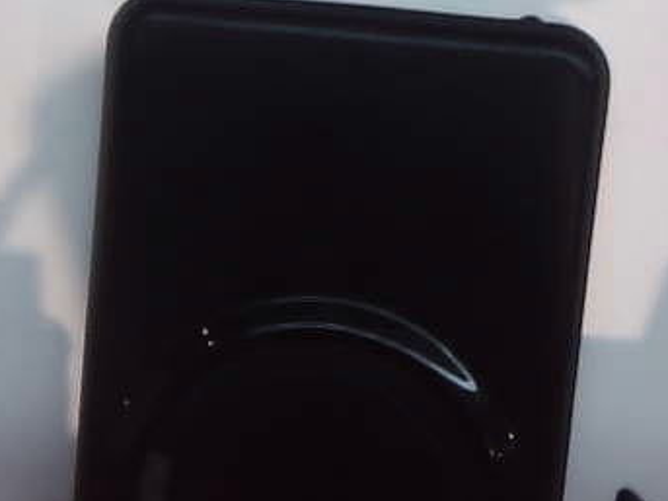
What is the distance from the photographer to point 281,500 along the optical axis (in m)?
0.125

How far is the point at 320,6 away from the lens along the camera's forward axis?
11.9 centimetres

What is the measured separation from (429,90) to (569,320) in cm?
3.7

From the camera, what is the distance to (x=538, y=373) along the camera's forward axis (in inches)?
4.85

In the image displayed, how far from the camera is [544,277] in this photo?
12.1 cm

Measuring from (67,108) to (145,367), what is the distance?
4.3 centimetres

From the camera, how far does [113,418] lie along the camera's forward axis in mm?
128

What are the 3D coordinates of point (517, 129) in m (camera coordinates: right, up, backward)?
(0.025, 0.016, -0.118)

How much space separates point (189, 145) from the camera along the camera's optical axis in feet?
0.396

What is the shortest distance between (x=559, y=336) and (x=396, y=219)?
0.090ft

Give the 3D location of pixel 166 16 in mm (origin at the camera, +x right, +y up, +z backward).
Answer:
(-23, 32, -118)

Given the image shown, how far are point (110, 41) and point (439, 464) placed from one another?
7.4 centimetres

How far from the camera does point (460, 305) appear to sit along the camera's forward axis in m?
0.122

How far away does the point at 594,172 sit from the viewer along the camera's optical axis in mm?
120

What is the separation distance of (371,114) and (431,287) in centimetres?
2.5

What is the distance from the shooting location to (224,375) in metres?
0.124

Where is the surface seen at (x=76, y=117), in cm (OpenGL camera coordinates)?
(-4.0, 2.1, -13.7)

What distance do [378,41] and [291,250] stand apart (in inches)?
1.22
